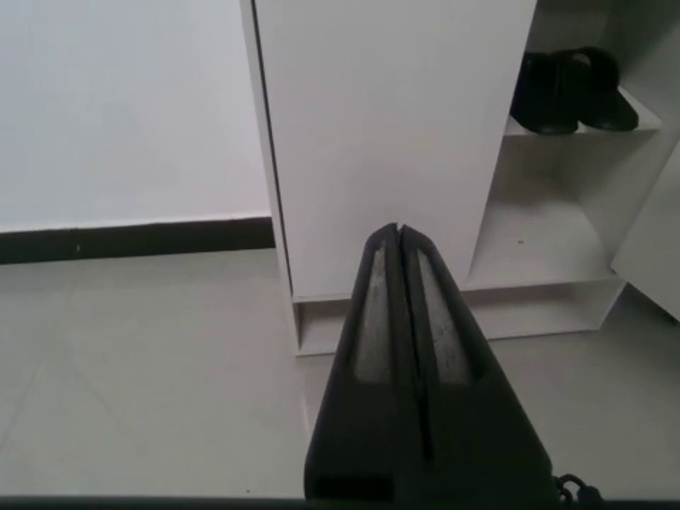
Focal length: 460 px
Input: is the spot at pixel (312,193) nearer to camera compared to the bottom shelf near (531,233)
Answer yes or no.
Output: Yes.
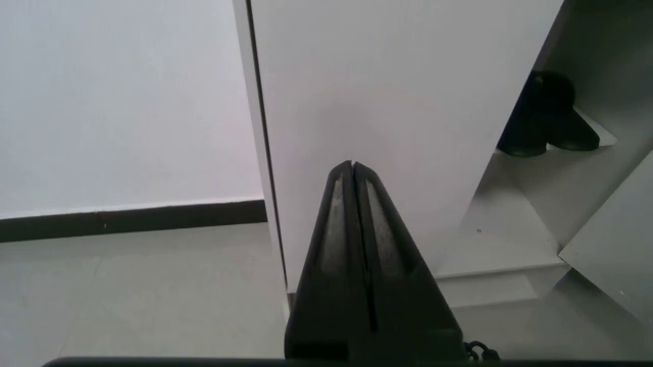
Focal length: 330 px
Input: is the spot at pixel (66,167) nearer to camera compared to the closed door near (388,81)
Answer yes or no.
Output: No.
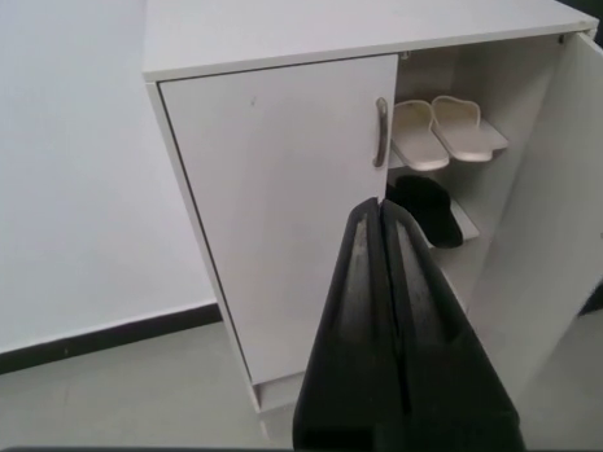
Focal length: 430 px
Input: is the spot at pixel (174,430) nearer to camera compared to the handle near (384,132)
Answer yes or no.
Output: No.
